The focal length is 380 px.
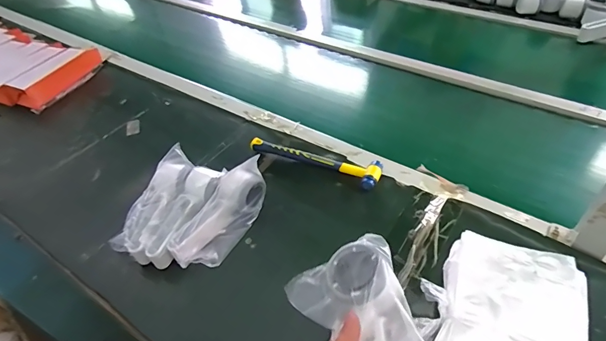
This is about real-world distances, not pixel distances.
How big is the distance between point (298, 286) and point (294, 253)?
0.181 m

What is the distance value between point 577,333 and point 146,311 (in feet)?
1.717

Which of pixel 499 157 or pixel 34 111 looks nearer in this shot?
pixel 34 111

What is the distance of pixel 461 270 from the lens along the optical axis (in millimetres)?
447

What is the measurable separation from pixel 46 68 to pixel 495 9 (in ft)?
3.941

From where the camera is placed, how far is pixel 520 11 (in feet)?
3.296

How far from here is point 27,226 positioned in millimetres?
677

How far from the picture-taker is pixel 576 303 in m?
0.413

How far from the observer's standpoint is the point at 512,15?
3.385ft

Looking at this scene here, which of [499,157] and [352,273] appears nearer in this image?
[352,273]

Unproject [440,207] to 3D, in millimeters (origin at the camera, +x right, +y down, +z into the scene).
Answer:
(215, 58, 578)

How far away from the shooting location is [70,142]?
778mm

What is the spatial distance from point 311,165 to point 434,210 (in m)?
0.221

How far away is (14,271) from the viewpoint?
4.703 feet

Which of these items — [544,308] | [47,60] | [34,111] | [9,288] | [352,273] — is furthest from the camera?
[9,288]

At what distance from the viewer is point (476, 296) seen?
16.82 inches

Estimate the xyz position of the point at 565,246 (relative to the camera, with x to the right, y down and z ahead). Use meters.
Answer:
(0.362, 0.104, 0.501)

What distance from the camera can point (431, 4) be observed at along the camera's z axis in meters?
1.154

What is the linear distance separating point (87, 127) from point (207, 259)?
454 mm

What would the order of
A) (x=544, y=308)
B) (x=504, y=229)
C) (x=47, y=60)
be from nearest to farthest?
(x=544, y=308) < (x=504, y=229) < (x=47, y=60)

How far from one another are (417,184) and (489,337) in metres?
0.285

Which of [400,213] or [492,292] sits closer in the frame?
[492,292]

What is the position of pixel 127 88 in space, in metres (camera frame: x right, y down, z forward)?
(-0.412, -0.193, 0.911)
